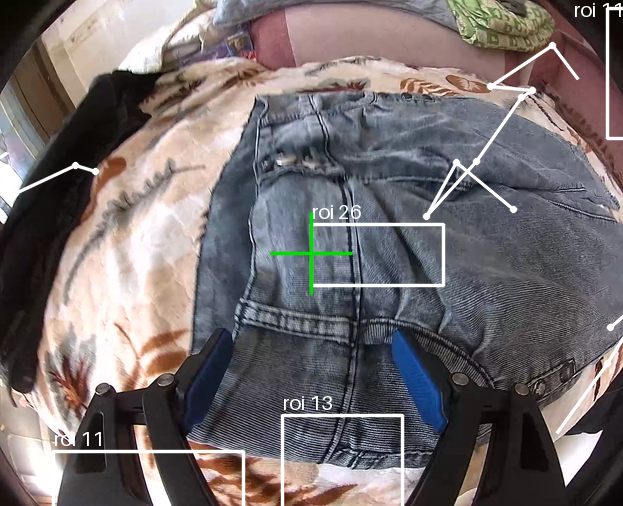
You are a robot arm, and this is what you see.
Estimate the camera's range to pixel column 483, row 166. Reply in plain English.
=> It's about 14.0 centimeters away.
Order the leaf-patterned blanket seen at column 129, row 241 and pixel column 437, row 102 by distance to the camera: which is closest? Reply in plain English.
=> Looks like the leaf-patterned blanket seen at column 129, row 241.
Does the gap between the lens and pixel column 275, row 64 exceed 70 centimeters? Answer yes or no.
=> No
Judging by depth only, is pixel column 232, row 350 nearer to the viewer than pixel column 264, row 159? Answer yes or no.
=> Yes
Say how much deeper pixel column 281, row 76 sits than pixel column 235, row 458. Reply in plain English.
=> Looks like 25.8 centimeters.
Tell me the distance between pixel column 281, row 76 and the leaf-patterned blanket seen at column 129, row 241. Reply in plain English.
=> Straight line: 40.9 centimeters.
